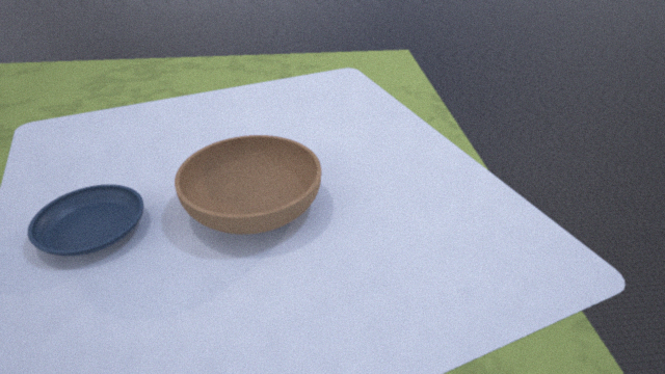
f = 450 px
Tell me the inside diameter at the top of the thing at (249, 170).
8.8 centimeters

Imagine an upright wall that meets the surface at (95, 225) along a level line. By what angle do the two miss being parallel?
90 degrees

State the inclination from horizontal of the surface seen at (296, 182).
36 degrees

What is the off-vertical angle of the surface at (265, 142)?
7 degrees

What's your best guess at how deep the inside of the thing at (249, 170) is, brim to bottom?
2.5 centimeters

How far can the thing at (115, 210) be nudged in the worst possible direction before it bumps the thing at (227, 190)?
2.4 centimeters

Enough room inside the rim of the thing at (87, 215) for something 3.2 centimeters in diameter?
yep

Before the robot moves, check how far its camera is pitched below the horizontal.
36 degrees

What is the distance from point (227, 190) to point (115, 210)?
7.2 centimeters

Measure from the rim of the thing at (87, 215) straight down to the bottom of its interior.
0.9 centimeters

